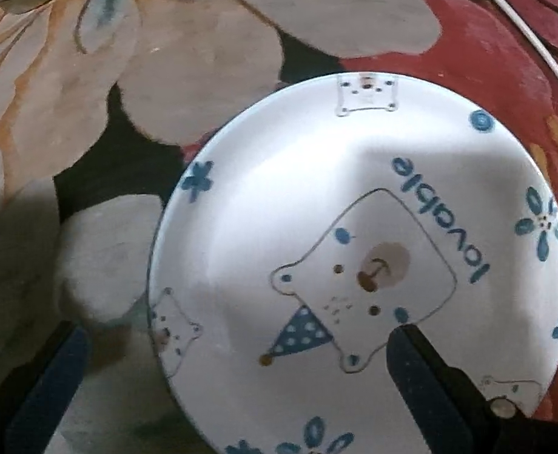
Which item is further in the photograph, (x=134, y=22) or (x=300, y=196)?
(x=134, y=22)

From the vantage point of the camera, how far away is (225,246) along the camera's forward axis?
0.16 metres

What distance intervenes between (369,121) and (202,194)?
80 millimetres

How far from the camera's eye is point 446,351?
153 mm

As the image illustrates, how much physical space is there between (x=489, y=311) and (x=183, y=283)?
14.0cm

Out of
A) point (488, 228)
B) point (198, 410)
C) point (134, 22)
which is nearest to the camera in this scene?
point (198, 410)

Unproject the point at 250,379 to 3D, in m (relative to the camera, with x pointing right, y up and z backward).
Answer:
(-0.011, -0.067, -0.154)

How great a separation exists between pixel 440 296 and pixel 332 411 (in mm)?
71

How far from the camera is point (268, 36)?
21.2 centimetres

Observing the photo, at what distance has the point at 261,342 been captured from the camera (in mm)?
161

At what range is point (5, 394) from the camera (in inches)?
2.48

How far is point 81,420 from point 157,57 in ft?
0.77

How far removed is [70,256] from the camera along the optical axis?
0.20 m

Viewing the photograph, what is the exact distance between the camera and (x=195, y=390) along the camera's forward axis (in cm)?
13.3

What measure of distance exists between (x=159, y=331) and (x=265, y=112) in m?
0.10

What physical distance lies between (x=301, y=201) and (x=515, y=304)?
112mm

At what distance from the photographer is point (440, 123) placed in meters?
0.15

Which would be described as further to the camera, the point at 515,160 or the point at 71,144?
the point at 71,144

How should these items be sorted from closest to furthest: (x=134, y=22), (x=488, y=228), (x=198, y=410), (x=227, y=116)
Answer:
(x=198, y=410) < (x=488, y=228) < (x=227, y=116) < (x=134, y=22)

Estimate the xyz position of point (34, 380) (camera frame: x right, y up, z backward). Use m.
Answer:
(-0.058, -0.038, -0.071)

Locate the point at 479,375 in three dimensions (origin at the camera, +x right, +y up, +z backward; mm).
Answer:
(95, -67, -145)

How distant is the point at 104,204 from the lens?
199 mm

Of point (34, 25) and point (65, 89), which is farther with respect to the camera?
point (34, 25)
